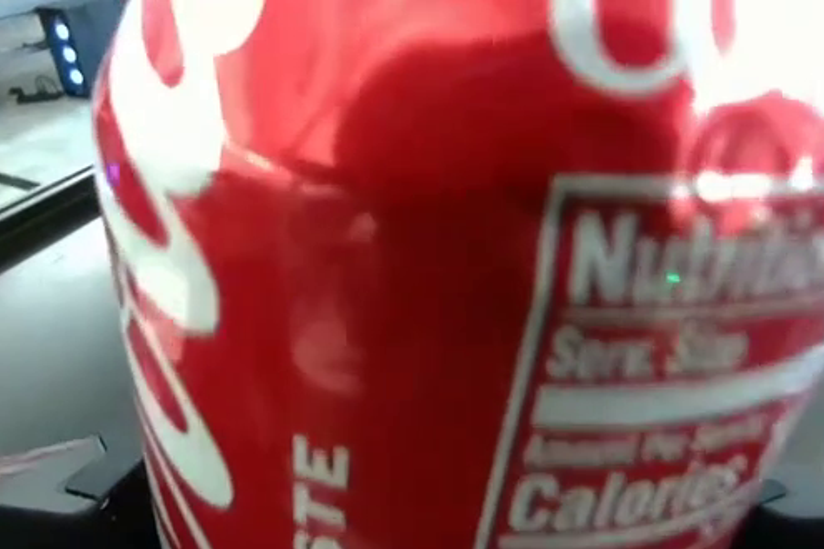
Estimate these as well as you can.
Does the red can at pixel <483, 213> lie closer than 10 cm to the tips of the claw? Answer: Yes.
